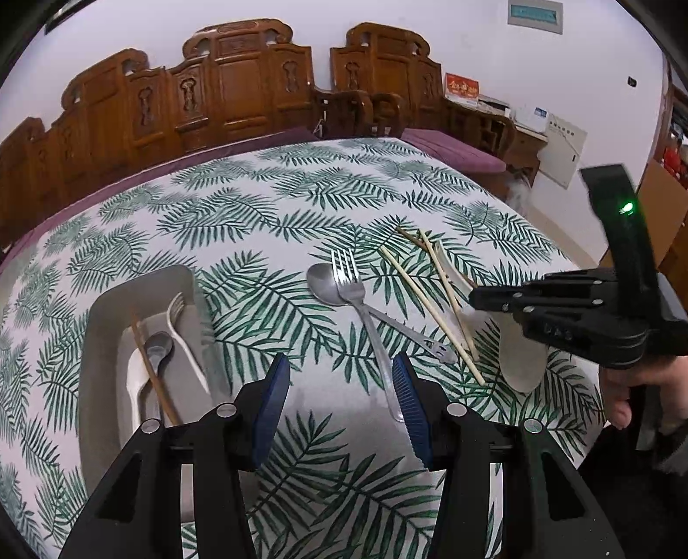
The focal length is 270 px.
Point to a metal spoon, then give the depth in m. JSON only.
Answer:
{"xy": [158, 349], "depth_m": 0.198}

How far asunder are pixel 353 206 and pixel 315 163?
20.3cm

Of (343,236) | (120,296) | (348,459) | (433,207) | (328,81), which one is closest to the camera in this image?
(348,459)

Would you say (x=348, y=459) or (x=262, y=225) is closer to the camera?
(x=348, y=459)

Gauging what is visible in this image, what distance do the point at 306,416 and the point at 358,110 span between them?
85.4cm

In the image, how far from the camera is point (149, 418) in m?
0.156

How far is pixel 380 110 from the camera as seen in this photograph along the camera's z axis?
83.8 centimetres

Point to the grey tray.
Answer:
(104, 344)

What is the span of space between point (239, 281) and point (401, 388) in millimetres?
221

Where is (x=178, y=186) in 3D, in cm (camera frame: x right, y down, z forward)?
(-34.8, -20.1, 46.3)

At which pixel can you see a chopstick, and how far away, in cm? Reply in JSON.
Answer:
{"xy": [153, 378], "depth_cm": 16.9}

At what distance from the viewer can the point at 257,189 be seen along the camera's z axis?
0.432 m

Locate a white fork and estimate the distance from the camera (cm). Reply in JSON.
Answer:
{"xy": [182, 340], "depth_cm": 20.3}

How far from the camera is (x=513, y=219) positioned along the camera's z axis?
1.378 feet

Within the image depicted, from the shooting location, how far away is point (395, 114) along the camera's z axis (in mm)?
762

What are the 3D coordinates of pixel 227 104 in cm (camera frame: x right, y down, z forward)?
(-53.0, -81.3, 95.5)

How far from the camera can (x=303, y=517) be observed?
0.404 ft

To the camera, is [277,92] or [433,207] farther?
[277,92]

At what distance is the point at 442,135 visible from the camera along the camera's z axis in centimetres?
122.9

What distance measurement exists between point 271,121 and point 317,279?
115.5 cm

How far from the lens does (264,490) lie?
136mm
